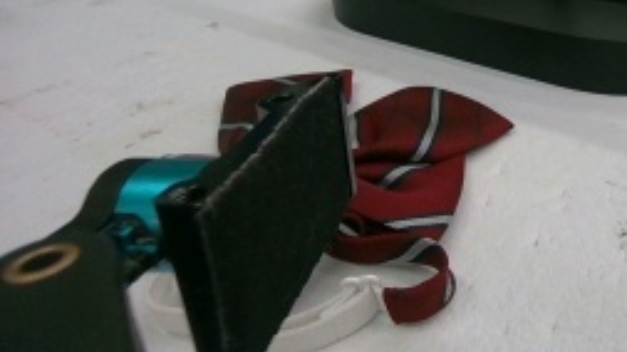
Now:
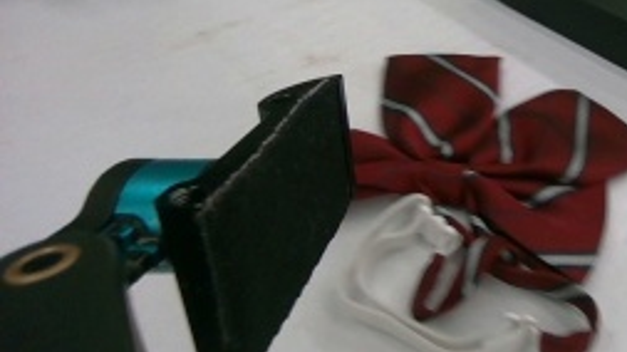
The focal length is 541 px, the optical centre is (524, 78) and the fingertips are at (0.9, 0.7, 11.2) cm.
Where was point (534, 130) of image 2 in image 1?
[381, 121]
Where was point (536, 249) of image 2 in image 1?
[383, 219]
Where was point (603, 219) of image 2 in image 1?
[461, 187]
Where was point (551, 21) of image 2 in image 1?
[408, 38]
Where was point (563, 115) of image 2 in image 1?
[415, 105]
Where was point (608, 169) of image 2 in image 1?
[463, 144]
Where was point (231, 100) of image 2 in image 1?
[35, 157]
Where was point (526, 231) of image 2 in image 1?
[372, 205]
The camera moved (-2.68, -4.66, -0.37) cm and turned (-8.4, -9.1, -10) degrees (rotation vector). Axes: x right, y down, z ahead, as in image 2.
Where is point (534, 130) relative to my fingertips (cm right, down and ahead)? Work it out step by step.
Match in image 1: (381, 121)
Lens distortion: small
Corrected for the turn = (381, 121) rotated by (8.4, 9.1, 10) degrees = (471, 24)
Parallax in y = 24 - 130 = -106 px
Pixels from centre = 24 - 78 = -54 px
Depth = (focal length * move down - pixels from centre * move ahead) / parallax = (541 * (-4.66) - (-54) * (-0.37)) / (-106) = (-2521.06 - 19.98) / (-106) = -2541.04 / (-106) = 24.0 cm
Right of the camera = (x - centre x) * depth / focal length = (534 - 524) * 24.0 / 541 = 0.4 cm
Down from the camera = (y - centre y) * depth / focal length = (130 - 78) * 24.0 / 541 = 2.3 cm
Offset = (right, down, depth) - fingertips = (0.4, 2.3, 24.0) - (0.9, 0.7, 11.2) = (-0.5, 1.6, 12.8) cm
Between the fingers? no
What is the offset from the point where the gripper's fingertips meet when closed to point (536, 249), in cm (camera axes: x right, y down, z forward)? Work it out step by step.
Match in image 1: (383, 219)
Lens distortion: small
Corrected for the turn = (383, 219) rotated by (8.4, 9.1, 10) degrees = (460, 116)
Parallax in y = 116 - 249 = -133 px
Pixels from centre = 116 - 78 = 38 px
Depth = (focal length * move down - pixels from centre * move ahead) / parallax = (541 * (-4.66) - 38 * (-0.37)) / (-133) = (-2521.06 - (-14.06)) / (-133) = -2507 / (-133) = 18.8 cm
Right of the camera = (x - centre x) * depth / focal length = (536 - 524) * 18.8 / 541 = 0.4 cm
Down from the camera = (y - centre y) * depth / focal length = (249 - 78) * 18.8 / 541 = 5.9 cm
Offset = (right, down, depth) - fingertips = (0.4, 5.9, 18.8) - (0.9, 0.7, 11.2) = (-0.5, 5.2, 7.6) cm
Between the fingers? no
